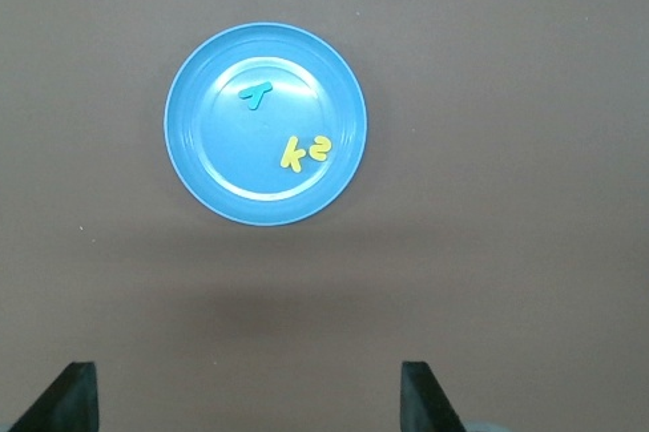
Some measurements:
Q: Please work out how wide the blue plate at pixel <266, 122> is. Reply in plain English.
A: That'd be about 0.20 meters.
